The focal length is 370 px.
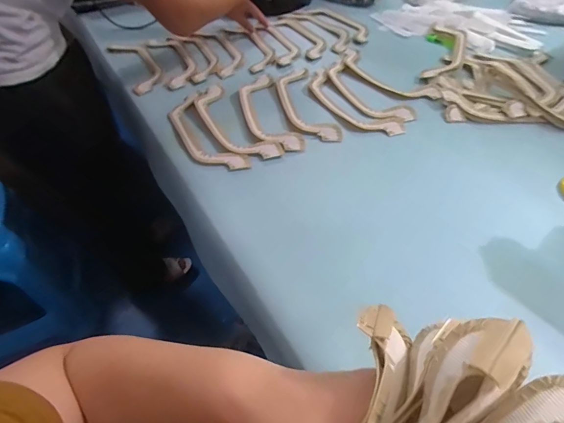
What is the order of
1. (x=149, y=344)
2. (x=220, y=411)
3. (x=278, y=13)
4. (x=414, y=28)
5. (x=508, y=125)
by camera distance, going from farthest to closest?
(x=278, y=13)
(x=414, y=28)
(x=508, y=125)
(x=149, y=344)
(x=220, y=411)

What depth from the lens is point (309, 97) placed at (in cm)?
74.6

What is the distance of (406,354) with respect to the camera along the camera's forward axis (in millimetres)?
210

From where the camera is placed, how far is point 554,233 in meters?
0.519

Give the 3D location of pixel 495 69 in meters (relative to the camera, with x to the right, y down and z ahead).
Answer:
(0.450, -0.298, 0.778)

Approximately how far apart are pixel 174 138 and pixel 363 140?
0.332 m

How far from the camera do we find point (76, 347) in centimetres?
30.6

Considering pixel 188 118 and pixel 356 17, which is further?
pixel 356 17

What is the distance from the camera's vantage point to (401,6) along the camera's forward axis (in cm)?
104.8

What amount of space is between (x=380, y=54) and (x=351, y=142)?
0.346 metres

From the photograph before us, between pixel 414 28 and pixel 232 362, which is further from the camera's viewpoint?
pixel 414 28

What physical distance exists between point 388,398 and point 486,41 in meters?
0.937

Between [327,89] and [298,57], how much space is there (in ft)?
0.559

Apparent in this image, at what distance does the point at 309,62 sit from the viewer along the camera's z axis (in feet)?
2.841

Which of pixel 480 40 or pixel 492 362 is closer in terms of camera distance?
pixel 492 362

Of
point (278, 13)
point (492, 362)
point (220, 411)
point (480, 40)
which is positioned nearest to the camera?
point (492, 362)

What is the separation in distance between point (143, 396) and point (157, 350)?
0.034 m

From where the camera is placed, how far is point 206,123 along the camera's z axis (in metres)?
0.702

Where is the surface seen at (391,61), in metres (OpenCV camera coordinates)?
(0.250, -0.343, 0.844)

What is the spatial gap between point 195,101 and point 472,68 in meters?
0.590

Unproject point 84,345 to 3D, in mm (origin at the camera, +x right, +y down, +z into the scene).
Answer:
(-163, 111, 305)

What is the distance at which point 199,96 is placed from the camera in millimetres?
757

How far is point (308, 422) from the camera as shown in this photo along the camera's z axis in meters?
0.192
